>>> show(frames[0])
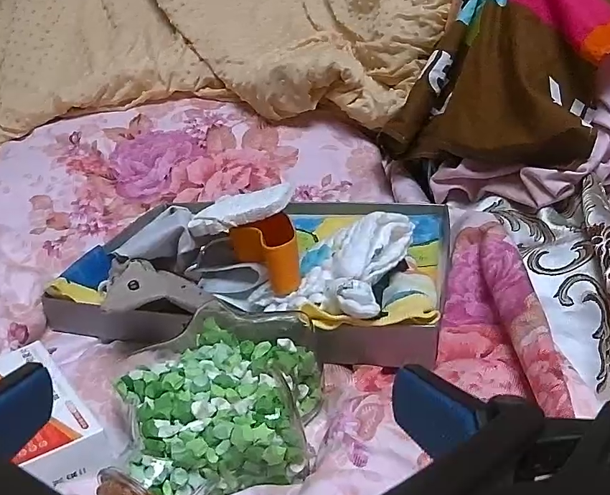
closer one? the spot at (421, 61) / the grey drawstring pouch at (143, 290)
Between the spot at (421, 61) and the grey drawstring pouch at (143, 290), the one that comes first in depth is the grey drawstring pouch at (143, 290).

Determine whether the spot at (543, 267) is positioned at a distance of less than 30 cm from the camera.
No

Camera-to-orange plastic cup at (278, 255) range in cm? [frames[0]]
The estimated depth of the orange plastic cup at (278, 255) from the camera is 40.5 cm.

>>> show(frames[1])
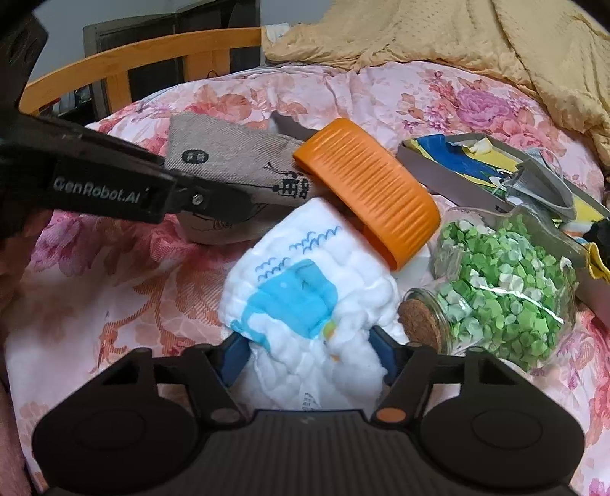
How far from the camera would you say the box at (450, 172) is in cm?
The distance from the camera to the box at (450, 172) is 28.6 cm.

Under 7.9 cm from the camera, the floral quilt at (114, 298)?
No

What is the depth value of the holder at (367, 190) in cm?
The camera is separated from the holder at (367, 190) by 15.6 cm.

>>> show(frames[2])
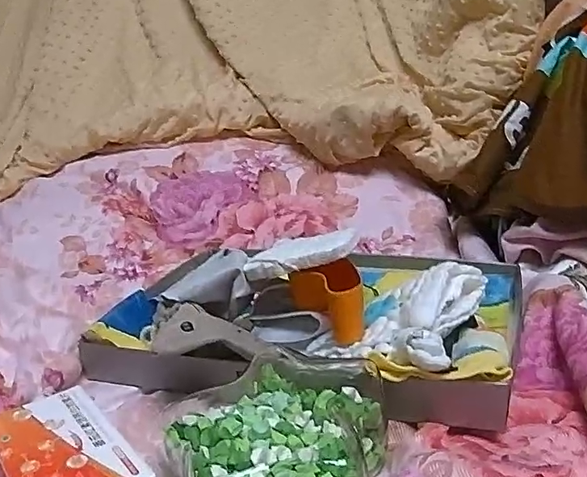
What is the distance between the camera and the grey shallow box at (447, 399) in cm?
From where the picture was taken, the grey shallow box at (447, 399) is about 37.6 cm away.

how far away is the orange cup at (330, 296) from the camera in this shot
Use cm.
The camera depth at the orange cup at (330, 296) is 42.6 cm.

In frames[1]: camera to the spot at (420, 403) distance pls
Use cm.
The spot at (420, 403) appears at a camera distance of 5.9 cm.

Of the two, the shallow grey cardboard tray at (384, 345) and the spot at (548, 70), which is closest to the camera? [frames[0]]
Depth-wise, of the shallow grey cardboard tray at (384, 345) and the spot at (548, 70), the nearer is the shallow grey cardboard tray at (384, 345).

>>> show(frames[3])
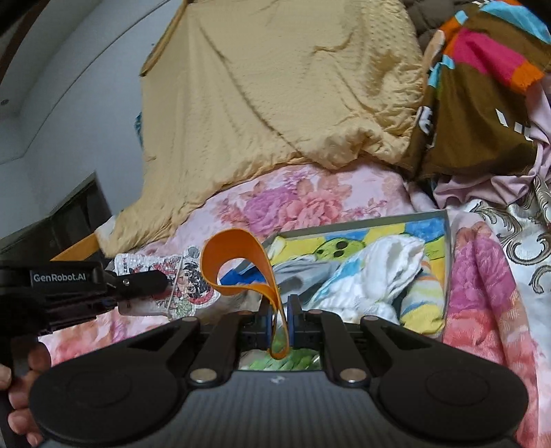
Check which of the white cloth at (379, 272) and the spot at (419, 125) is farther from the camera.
From the camera's viewpoint, the farther of the white cloth at (379, 272) and the spot at (419, 125) is the spot at (419, 125).

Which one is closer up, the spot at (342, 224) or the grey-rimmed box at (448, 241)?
Measured from the camera, the closer of the spot at (342, 224) and the grey-rimmed box at (448, 241) is the grey-rimmed box at (448, 241).

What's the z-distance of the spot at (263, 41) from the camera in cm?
The depth of the spot at (263, 41) is 78.2 cm.

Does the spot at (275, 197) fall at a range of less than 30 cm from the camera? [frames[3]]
No

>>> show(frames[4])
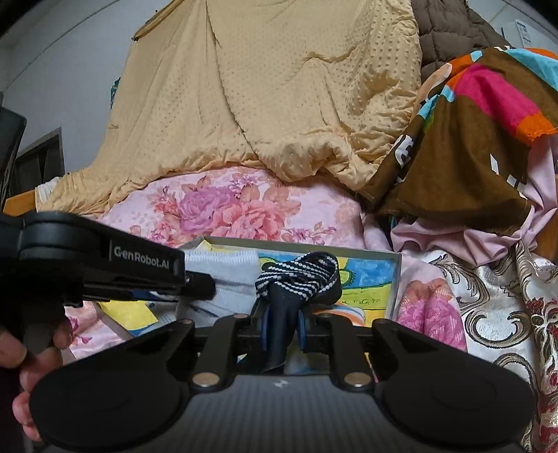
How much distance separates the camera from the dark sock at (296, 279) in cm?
The camera is separated from the dark sock at (296, 279) by 14.1 cm.

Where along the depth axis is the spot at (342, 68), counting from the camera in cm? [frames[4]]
The spot at (342, 68) lies at roughly 65.0 cm from the camera.

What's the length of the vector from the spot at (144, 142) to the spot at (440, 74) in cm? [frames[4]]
As the crow flies, the spot at (144, 142) to the spot at (440, 74) is 79.6 cm.

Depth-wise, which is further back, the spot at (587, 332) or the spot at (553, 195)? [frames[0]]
Between the spot at (587, 332) and the spot at (553, 195), the object deeper in the scene is the spot at (553, 195).

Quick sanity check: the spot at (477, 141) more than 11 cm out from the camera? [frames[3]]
Yes

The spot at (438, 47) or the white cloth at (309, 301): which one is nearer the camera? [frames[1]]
Measured from the camera, the closer of the spot at (438, 47) and the white cloth at (309, 301) is the white cloth at (309, 301).

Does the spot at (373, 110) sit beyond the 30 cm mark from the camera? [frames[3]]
Yes

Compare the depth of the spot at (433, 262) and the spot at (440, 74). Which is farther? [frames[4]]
Between the spot at (433, 262) and the spot at (440, 74), the object deeper in the scene is the spot at (440, 74).

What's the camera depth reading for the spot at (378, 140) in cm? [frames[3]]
The camera sees the spot at (378, 140) at a depth of 50.9 cm.

